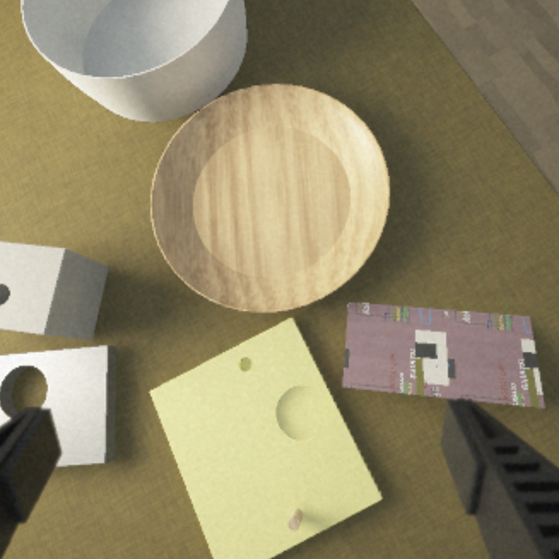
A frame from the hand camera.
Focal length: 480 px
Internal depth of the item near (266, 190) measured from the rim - 0.8in
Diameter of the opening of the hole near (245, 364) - 0.4in
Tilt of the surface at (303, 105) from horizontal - 33 degrees
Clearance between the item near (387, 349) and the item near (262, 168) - 0.9in
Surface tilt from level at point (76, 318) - 90 degrees
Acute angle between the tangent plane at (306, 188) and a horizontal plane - 0 degrees
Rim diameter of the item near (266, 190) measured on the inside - 7.9in
